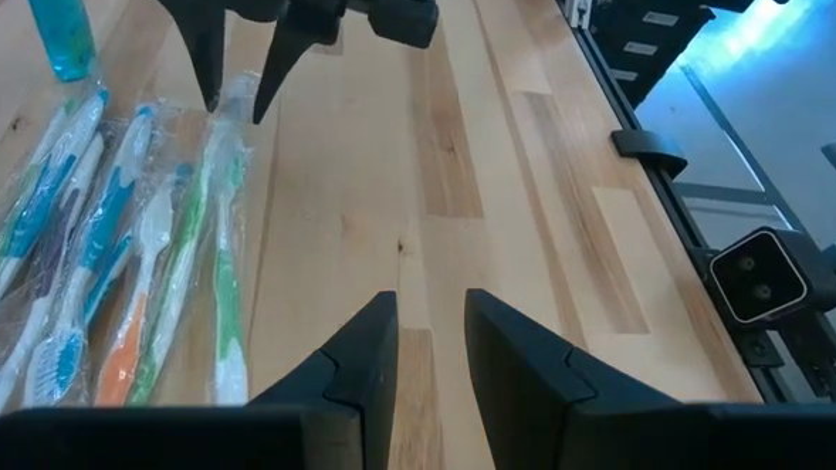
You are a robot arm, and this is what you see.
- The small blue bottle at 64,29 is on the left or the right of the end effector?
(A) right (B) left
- B
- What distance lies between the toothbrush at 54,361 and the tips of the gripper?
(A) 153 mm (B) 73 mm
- A
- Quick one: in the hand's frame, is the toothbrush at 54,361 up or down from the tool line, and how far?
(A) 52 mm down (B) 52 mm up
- A
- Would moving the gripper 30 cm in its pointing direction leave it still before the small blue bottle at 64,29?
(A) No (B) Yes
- A
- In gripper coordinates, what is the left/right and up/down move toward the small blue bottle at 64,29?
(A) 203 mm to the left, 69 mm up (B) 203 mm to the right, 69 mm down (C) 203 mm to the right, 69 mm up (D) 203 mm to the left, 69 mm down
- A
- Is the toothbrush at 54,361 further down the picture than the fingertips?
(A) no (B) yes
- B
